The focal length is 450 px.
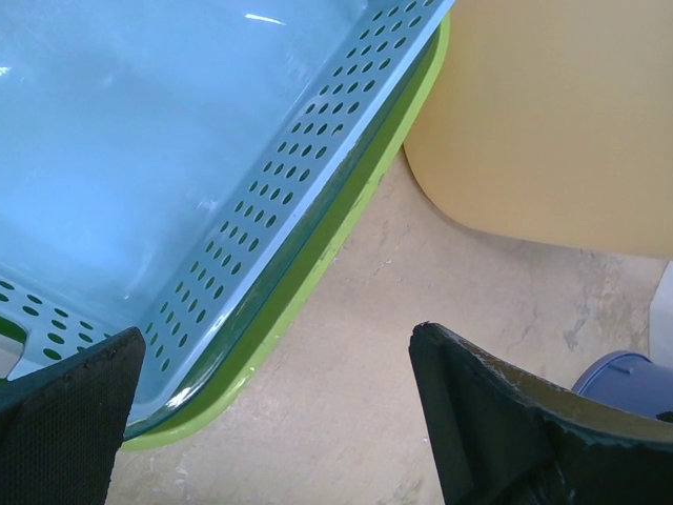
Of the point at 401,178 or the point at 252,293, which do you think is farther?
the point at 401,178

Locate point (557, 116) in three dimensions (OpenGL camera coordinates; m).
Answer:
(0.119, 0.074, -0.251)

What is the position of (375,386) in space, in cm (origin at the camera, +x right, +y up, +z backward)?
(3.4, -12.0, -40.6)

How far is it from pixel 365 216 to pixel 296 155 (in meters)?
0.136

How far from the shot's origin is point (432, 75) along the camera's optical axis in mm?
296

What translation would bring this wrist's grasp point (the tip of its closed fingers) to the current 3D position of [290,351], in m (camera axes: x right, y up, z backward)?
(-0.020, -0.053, -0.211)

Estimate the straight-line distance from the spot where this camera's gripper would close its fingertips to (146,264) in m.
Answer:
0.157

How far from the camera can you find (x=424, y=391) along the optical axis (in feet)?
0.448

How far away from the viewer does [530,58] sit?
0.257 m

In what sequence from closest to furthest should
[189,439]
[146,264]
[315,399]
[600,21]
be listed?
[600,21] → [146,264] → [189,439] → [315,399]

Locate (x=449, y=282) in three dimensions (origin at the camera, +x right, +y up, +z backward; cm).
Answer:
(10.6, -2.8, -43.5)

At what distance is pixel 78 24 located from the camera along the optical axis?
0.231 metres

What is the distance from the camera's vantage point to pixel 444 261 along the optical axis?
42.9 cm

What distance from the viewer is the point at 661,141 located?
212mm

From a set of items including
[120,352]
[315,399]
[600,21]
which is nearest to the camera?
[120,352]

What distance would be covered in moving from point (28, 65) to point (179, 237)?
0.118 m

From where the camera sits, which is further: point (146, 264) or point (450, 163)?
point (450, 163)

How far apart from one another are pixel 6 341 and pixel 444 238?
1.135ft

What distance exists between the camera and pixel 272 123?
289 millimetres

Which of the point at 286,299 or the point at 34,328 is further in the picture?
the point at 286,299

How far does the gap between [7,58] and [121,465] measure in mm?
261

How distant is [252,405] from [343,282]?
0.397 feet

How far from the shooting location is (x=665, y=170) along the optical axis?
0.710 feet

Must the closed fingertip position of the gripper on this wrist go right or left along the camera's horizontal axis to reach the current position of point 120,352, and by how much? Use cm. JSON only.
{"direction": "left", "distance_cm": 4.4}

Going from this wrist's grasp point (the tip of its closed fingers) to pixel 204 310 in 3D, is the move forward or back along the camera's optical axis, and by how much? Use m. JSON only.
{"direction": "forward", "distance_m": 0.077}

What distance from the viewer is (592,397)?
0.558 m

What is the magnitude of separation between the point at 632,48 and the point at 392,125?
0.411ft
